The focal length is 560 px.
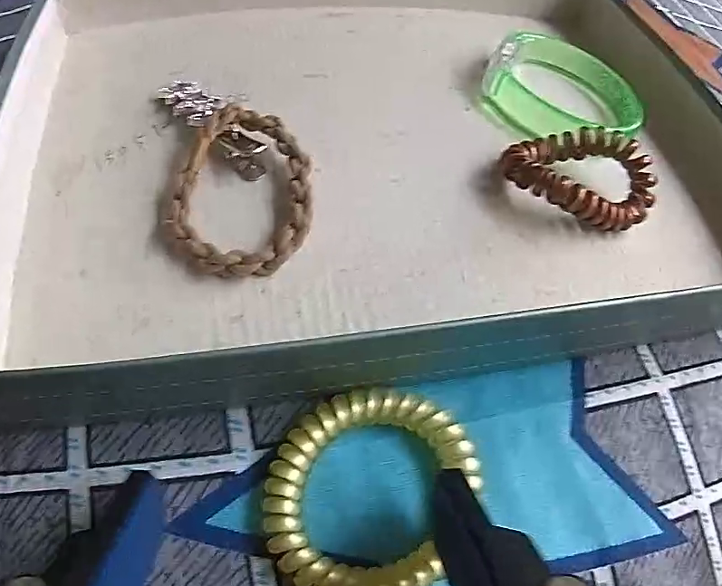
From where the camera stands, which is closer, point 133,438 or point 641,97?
point 133,438

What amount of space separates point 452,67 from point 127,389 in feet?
0.690

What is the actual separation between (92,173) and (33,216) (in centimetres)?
2.8

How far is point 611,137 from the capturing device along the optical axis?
0.664 feet

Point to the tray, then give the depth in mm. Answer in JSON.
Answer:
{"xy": [380, 366], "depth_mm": 144}

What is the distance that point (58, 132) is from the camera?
0.653 ft

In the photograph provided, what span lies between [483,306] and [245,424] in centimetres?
8.4

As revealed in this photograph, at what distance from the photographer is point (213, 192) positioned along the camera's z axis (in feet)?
0.622

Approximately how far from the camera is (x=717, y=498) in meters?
0.155

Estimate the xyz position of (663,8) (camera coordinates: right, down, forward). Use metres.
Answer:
(0.258, -0.239, 0.375)

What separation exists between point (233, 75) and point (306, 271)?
0.110m

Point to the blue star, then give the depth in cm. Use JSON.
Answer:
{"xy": [543, 497], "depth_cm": 14.8}

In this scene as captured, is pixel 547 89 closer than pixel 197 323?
No

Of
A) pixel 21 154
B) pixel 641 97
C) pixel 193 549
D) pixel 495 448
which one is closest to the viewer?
pixel 193 549

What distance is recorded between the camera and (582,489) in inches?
5.96

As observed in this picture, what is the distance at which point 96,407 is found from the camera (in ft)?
0.427

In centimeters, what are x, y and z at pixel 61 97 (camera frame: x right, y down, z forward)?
(-12.9, -9.0, 21.1)

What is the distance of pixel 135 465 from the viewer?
0.138 meters

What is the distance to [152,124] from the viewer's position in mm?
206
